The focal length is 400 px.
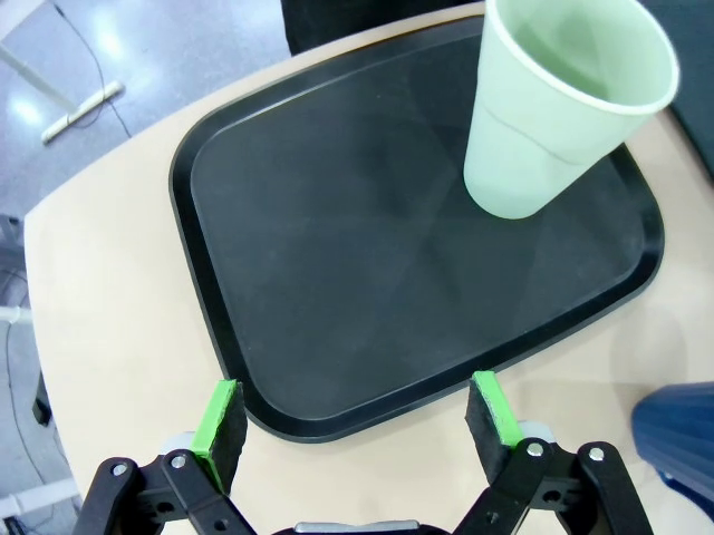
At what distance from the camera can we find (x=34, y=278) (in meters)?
0.305

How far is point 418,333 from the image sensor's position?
0.855ft

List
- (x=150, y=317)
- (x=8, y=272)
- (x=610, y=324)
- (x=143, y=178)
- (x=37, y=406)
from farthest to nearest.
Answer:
1. (x=8, y=272)
2. (x=37, y=406)
3. (x=143, y=178)
4. (x=150, y=317)
5. (x=610, y=324)

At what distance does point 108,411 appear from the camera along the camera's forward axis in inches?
10.82

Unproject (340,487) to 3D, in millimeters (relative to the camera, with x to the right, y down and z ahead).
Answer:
(-11, 146, 251)

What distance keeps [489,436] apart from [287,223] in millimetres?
212

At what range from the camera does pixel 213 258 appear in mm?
284

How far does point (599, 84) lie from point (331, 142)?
19.2cm

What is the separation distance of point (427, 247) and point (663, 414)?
7.98 inches

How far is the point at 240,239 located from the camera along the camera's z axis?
28.4cm

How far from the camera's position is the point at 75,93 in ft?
4.689

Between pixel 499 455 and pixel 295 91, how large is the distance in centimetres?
29.7

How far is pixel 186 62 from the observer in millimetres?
1362

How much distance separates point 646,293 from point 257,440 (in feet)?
1.013

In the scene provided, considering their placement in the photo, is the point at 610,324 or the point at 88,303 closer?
the point at 610,324

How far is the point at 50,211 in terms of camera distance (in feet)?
1.035

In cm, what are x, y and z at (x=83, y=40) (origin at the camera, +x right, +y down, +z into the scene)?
(-141.7, -121.8, 148.4)

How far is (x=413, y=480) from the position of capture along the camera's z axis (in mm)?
248

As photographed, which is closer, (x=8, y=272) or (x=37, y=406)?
(x=37, y=406)

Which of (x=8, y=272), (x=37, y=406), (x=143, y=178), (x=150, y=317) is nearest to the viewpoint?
(x=150, y=317)

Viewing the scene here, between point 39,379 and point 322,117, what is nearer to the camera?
point 322,117

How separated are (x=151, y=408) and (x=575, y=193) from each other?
0.361 m

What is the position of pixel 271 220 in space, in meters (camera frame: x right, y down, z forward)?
(-0.061, -0.040, 0.284)
